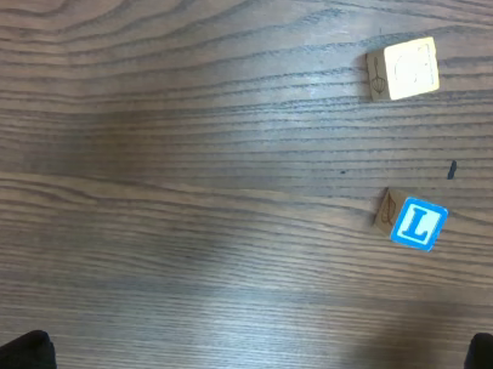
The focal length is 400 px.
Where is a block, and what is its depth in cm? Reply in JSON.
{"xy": [402, 63], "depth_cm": 22.4}
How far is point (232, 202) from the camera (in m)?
0.272
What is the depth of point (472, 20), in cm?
24.9
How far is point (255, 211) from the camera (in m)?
0.274
